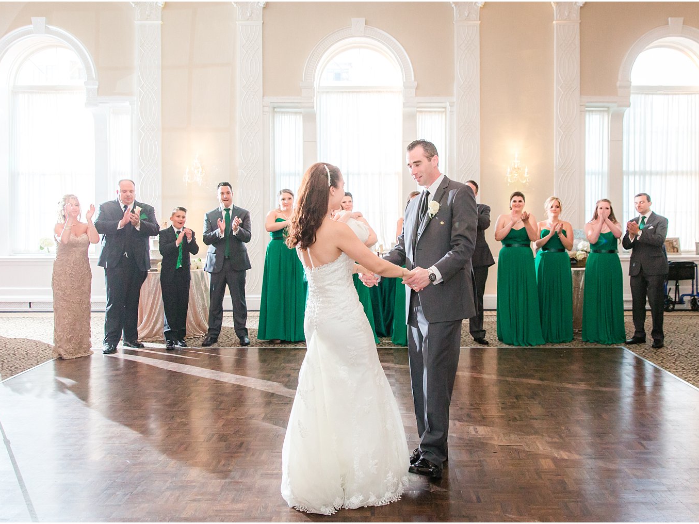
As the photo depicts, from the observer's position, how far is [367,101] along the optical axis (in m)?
10.4

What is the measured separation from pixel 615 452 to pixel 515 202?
3510mm

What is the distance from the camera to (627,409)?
4210mm

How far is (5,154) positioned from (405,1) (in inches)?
287

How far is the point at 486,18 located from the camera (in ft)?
32.3

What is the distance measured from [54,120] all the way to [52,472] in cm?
905

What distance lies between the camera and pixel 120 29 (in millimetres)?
10010

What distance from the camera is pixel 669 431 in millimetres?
3746

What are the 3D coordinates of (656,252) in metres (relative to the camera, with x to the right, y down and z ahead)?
(3.39, -0.11, 6.63)

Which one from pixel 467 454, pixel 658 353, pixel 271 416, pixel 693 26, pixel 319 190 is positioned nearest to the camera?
pixel 319 190

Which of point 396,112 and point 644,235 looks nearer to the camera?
point 644,235

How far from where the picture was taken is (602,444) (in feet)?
11.5

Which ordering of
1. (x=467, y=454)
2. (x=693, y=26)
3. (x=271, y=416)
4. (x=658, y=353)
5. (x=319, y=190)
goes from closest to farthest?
1. (x=319, y=190)
2. (x=467, y=454)
3. (x=271, y=416)
4. (x=658, y=353)
5. (x=693, y=26)

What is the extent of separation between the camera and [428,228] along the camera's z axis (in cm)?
317

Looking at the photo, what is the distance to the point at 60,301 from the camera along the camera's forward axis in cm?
612

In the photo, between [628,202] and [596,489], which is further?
[628,202]

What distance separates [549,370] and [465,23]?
258 inches

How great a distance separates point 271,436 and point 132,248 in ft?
11.8

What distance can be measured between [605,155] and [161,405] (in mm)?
8589

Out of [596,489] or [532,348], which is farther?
[532,348]

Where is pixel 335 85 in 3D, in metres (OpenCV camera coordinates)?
(-0.25, -3.03, 10.39)

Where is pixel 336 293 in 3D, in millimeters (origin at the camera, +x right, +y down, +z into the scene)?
(-61, 149, 2886)

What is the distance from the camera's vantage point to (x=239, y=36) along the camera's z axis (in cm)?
986
